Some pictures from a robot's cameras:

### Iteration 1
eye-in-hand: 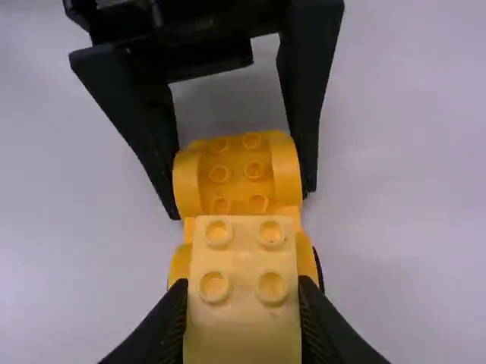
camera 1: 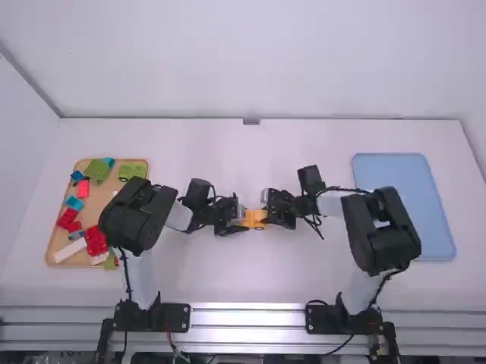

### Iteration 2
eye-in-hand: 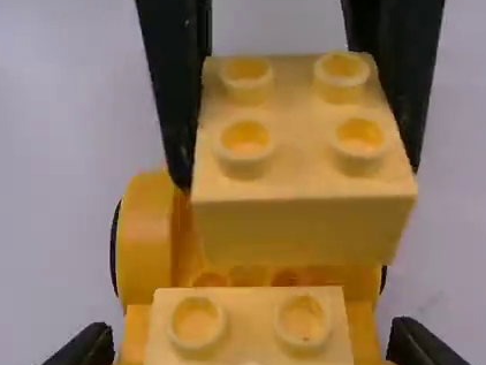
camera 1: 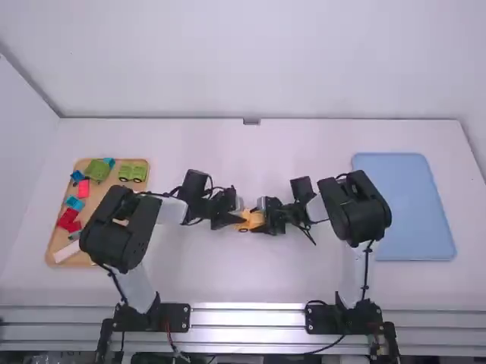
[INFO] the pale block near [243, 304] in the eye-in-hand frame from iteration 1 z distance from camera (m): 0.08
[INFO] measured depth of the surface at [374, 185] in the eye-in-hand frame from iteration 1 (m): 0.16
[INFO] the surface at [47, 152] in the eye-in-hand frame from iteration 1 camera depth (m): 0.18
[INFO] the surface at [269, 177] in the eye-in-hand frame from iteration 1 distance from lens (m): 0.14
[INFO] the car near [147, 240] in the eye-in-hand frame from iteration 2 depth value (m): 0.09
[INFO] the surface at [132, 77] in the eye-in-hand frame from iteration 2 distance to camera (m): 0.18
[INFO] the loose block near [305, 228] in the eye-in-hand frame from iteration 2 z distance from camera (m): 0.07
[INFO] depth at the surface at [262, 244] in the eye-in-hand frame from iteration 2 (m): 0.07
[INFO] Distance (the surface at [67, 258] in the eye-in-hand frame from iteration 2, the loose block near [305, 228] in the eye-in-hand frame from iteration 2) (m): 0.09
